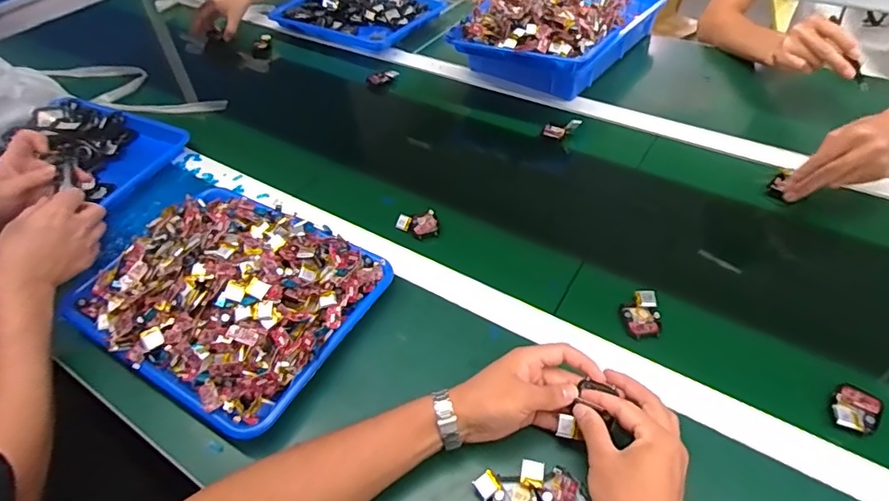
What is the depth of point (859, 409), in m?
0.478
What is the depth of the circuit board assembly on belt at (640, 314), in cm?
57.0
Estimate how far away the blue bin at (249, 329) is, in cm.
59.0
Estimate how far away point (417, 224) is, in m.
0.682
